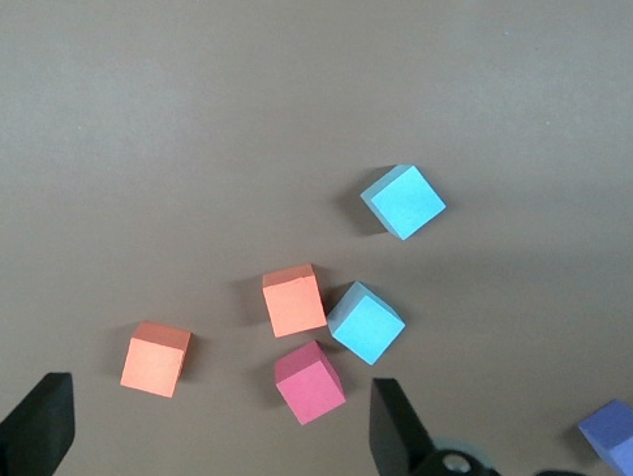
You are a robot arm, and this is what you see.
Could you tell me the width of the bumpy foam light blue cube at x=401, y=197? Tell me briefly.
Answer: Best guess: 6.5 cm.
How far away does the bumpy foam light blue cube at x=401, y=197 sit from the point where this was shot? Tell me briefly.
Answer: Looks like 54.4 cm.
